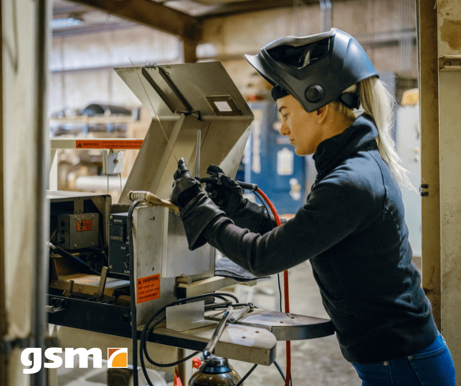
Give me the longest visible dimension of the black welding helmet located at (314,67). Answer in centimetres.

31.4cm

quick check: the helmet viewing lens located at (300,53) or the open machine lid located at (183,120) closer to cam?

the helmet viewing lens

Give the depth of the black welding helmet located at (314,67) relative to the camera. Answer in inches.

69.5in

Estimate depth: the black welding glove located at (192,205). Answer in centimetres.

176.1cm

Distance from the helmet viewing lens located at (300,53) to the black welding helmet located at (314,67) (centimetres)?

6.0cm

